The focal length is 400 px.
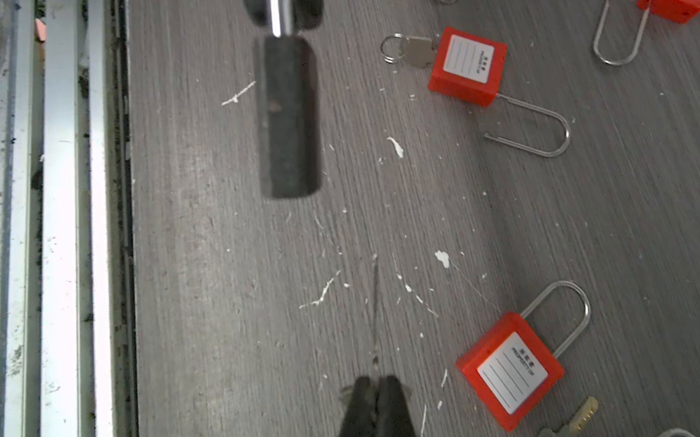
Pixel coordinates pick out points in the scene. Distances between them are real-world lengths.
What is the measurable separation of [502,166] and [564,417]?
145mm

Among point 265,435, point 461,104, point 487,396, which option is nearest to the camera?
point 487,396

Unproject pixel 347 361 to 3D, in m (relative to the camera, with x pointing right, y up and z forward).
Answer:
(0.000, -0.078, 0.254)

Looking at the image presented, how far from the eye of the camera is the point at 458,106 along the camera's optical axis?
275 millimetres

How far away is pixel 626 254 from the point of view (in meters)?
0.26

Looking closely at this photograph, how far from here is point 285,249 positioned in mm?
265

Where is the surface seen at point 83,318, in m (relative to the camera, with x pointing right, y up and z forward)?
(-0.160, -0.054, 0.266)

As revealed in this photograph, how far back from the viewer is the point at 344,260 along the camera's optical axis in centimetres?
26.3

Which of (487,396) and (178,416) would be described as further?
(178,416)

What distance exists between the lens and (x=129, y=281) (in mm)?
270

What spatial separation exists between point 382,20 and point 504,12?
9.4 cm

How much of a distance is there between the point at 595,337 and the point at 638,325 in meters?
0.03

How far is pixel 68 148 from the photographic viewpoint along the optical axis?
0.916 feet

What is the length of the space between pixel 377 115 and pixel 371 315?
0.12 metres

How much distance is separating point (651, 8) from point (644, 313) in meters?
0.21

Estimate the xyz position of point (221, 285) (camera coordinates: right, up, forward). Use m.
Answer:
(-0.078, -0.037, 0.264)

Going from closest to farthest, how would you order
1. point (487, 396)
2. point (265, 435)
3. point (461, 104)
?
point (487, 396)
point (265, 435)
point (461, 104)

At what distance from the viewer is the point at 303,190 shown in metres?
0.08

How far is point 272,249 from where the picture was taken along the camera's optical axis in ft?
0.87

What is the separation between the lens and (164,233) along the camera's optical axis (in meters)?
0.27

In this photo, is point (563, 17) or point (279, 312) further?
point (563, 17)

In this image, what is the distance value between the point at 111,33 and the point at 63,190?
11.2 cm

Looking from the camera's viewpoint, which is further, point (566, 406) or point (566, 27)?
point (566, 27)
